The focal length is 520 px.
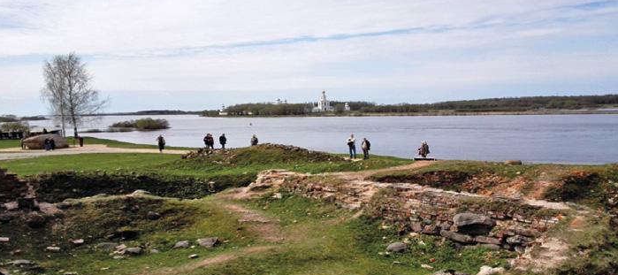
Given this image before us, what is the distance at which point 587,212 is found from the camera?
11.1 m

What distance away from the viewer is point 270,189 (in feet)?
55.8

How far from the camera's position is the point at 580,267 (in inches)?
354

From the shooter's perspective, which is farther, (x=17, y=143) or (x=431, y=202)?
(x=17, y=143)

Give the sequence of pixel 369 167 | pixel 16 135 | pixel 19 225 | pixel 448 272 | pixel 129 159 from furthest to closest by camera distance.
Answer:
1. pixel 16 135
2. pixel 129 159
3. pixel 369 167
4. pixel 19 225
5. pixel 448 272

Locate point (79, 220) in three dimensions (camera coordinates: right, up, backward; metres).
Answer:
(-5.80, -2.10, -13.26)

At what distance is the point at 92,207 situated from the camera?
14.0 meters

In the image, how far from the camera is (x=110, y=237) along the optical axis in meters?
12.6

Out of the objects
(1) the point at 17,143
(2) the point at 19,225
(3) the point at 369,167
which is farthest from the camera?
(1) the point at 17,143

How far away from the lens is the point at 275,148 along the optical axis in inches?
1003

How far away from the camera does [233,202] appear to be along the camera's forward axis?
52.1 ft

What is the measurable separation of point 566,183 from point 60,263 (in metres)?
12.5

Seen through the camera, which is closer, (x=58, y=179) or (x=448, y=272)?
(x=448, y=272)

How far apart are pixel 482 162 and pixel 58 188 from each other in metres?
14.8

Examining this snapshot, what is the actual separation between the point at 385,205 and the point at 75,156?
24.3 metres

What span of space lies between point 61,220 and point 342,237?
23.1 feet

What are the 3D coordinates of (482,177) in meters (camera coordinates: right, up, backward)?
(5.26, -1.21, -15.84)

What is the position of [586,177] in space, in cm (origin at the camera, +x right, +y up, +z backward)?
(759, -109, -1423)

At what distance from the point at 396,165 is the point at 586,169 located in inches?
250

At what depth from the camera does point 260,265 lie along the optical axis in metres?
10.1

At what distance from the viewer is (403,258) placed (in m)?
10.9

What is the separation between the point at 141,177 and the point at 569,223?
15.1 metres

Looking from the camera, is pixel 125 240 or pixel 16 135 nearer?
pixel 125 240
